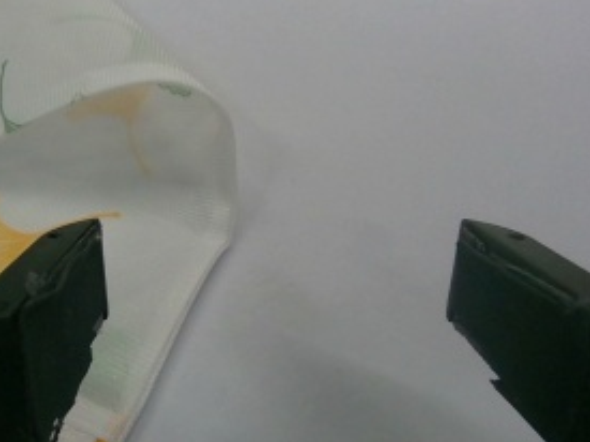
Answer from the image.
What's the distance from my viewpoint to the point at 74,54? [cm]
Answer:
20.7
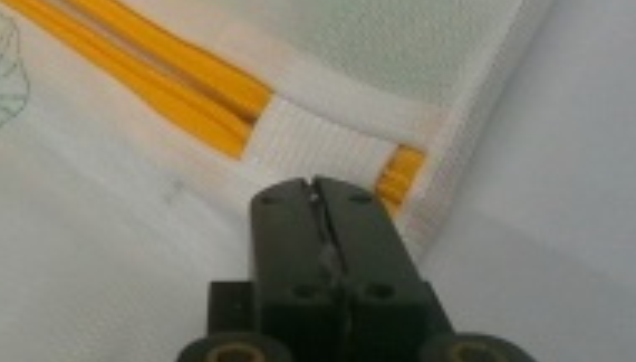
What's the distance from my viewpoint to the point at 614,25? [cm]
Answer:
11.4
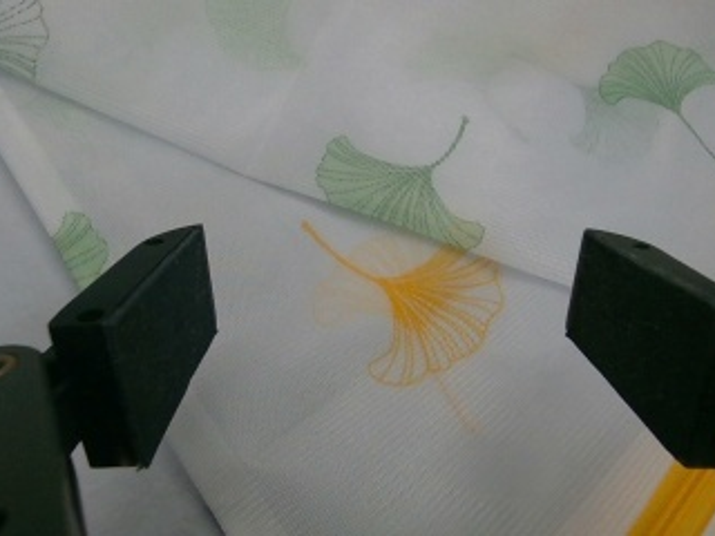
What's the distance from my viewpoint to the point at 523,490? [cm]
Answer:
11.2
